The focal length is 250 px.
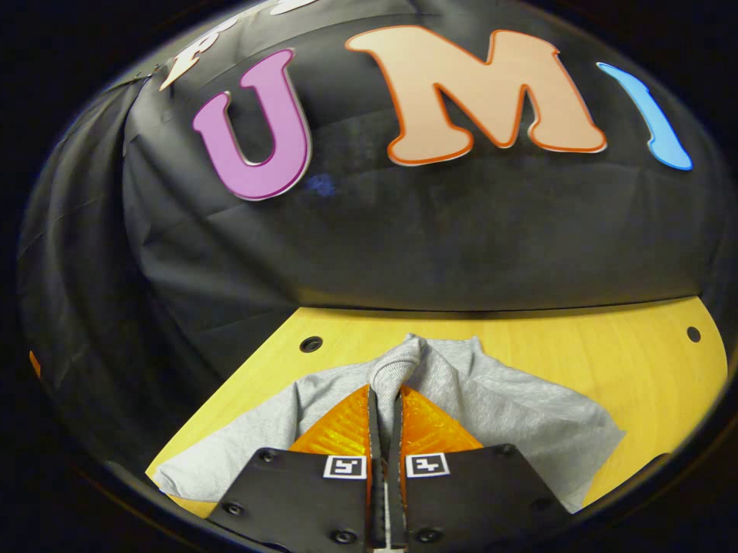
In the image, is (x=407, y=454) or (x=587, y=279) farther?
(x=587, y=279)

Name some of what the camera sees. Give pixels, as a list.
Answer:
- grey garment (507, 414)
- yellow wooden tabletop (616, 346)

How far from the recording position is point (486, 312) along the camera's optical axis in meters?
0.475

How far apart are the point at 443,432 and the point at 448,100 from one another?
16.09 inches

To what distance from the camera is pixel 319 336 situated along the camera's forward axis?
548 mm

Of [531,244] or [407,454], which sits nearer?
[407,454]

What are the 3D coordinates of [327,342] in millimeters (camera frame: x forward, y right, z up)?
(521, -92, -166)

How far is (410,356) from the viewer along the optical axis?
0.144 m

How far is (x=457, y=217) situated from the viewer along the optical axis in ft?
1.194

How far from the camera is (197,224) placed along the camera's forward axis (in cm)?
49.9

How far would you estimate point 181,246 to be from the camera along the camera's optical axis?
1.677ft

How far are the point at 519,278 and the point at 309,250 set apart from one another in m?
0.414

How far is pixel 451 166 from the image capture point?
0.318m

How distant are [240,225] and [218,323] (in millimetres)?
363

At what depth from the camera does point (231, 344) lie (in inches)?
26.85

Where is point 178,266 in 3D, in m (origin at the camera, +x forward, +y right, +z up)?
(0.531, -0.529, 0.037)

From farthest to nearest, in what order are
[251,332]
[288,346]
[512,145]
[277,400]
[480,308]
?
[251,332]
[288,346]
[480,308]
[277,400]
[512,145]

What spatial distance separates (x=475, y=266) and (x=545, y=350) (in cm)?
21.9
